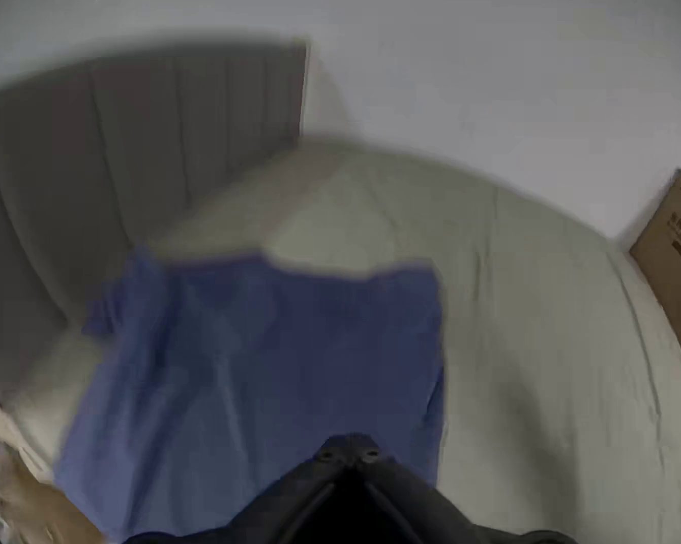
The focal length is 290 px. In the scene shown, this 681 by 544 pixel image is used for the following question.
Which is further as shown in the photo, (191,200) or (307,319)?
(191,200)

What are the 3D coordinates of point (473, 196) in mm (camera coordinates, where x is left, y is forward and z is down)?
(-353, 719, -213)

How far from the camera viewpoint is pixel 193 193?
523mm

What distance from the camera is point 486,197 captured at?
73.7 cm

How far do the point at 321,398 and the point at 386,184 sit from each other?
0.533m

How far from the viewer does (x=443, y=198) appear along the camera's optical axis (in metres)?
0.661

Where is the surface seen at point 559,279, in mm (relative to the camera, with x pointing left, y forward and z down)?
(-466, 505, -3)

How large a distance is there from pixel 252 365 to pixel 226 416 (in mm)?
59

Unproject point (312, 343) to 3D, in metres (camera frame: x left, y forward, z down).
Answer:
(0.030, 0.297, 0.075)

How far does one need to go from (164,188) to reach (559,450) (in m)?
0.705

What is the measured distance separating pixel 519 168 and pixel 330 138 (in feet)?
2.236

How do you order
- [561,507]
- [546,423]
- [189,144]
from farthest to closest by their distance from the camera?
[189,144] > [546,423] > [561,507]

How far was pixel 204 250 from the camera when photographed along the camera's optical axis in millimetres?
404

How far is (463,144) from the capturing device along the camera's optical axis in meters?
0.925

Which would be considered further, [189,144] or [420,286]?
[189,144]

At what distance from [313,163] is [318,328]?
51.6 cm

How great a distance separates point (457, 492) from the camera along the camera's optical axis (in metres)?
0.199

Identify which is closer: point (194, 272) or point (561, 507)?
point (561, 507)

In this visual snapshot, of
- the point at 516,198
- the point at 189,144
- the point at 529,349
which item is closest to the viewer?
the point at 529,349

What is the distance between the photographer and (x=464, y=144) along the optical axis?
924mm

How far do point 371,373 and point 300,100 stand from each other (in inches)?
37.67

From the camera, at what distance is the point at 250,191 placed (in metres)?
0.555

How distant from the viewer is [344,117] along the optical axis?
38.48 inches
